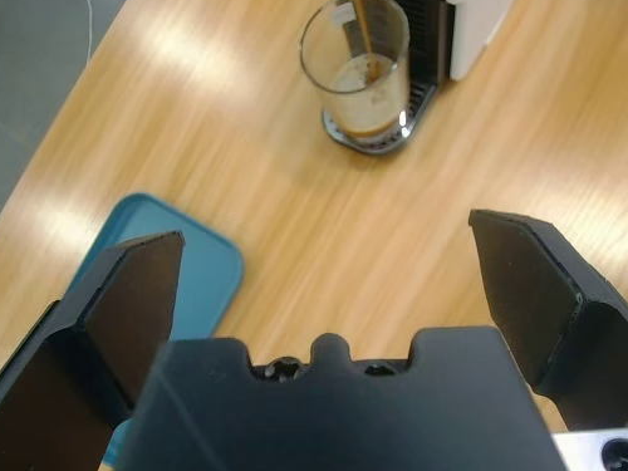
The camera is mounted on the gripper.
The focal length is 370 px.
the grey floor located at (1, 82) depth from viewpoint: 1.754 metres
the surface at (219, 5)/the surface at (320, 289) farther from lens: The surface at (219, 5)
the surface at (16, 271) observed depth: 0.436 metres
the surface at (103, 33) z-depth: 1.615 metres
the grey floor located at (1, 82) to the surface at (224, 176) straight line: 1.994 metres
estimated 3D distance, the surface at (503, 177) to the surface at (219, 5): 0.355 metres
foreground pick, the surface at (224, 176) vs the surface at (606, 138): The surface at (606, 138)
